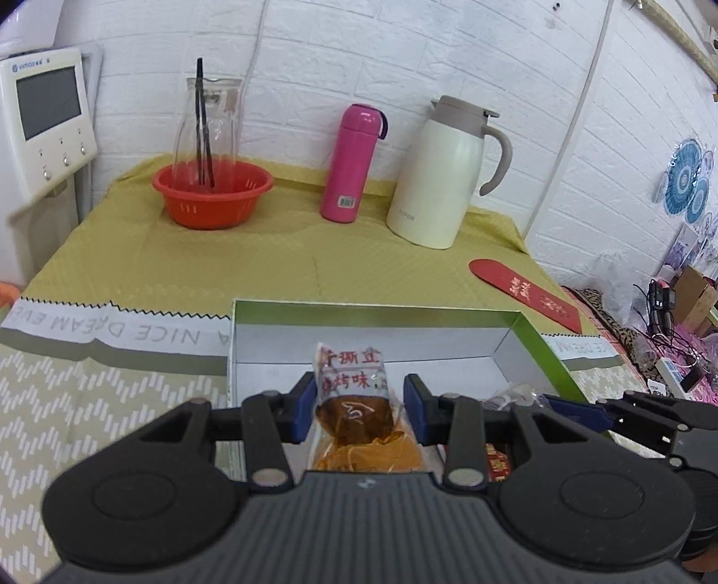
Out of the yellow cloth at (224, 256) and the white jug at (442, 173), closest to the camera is the yellow cloth.
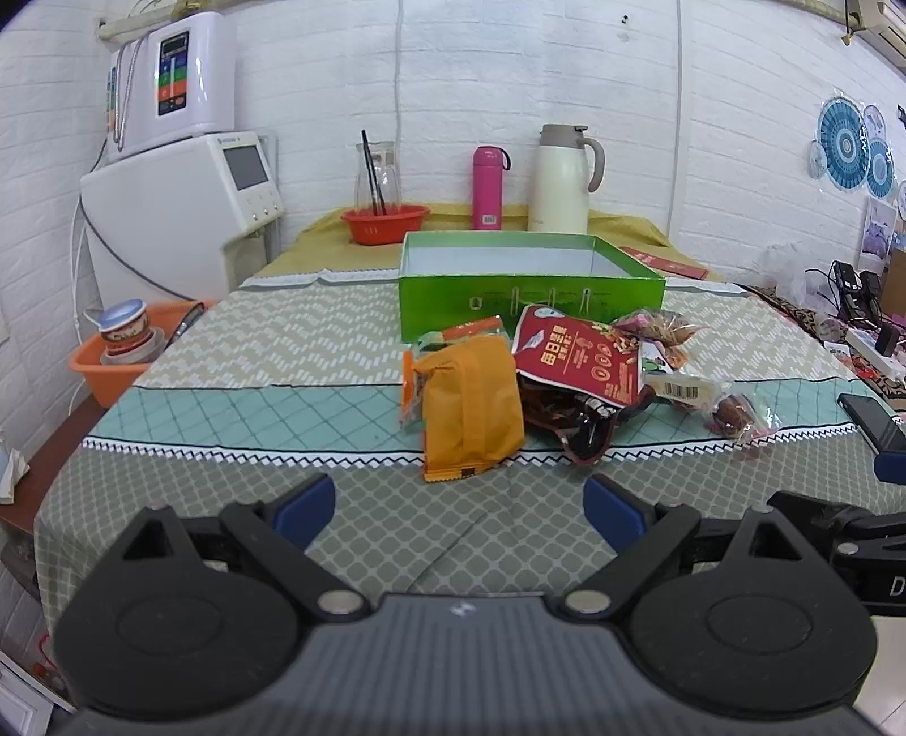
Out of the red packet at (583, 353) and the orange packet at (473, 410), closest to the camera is the orange packet.
